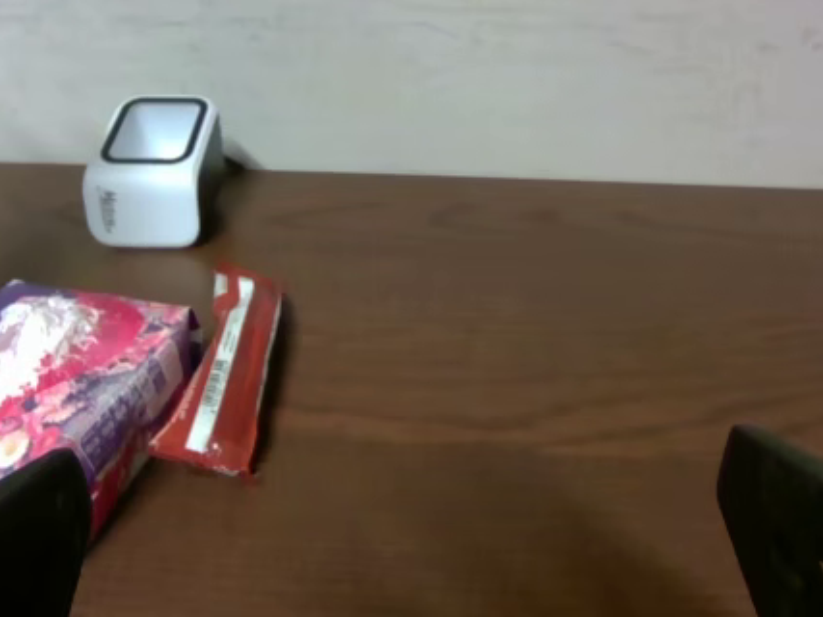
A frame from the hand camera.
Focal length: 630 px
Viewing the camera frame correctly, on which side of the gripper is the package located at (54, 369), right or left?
Left
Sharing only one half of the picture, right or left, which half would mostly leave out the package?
Right
